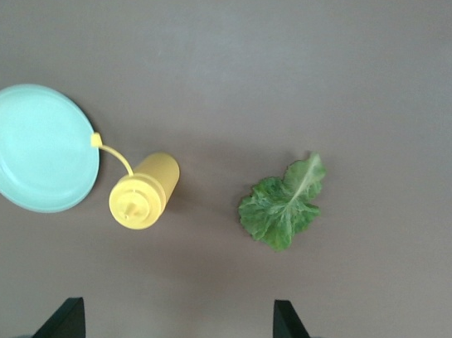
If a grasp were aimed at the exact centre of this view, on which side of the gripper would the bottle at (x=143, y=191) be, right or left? left
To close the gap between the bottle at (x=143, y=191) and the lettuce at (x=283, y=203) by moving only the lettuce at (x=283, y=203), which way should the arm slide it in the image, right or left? left
